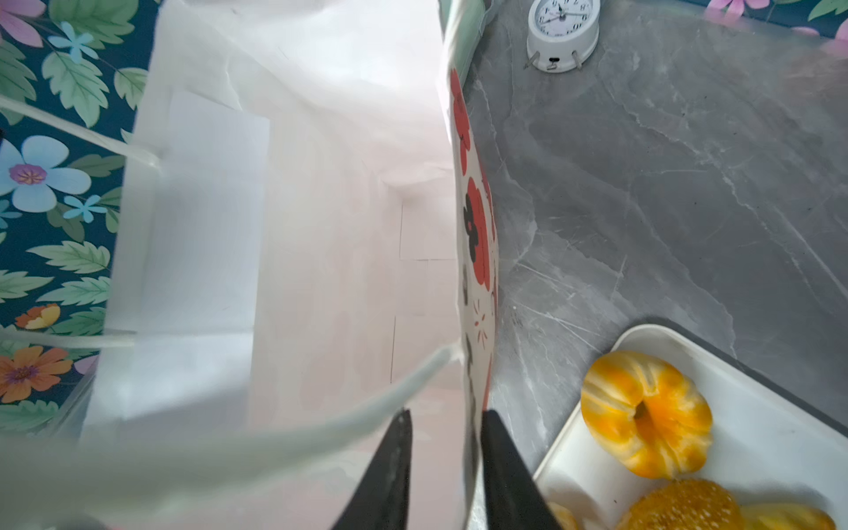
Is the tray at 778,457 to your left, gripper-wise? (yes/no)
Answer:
No.
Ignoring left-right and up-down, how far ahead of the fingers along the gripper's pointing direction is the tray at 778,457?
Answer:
Close to 83 millimetres.
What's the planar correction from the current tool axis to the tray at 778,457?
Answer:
It's 279 millimetres to the right and 162 millimetres down in the gripper's frame.
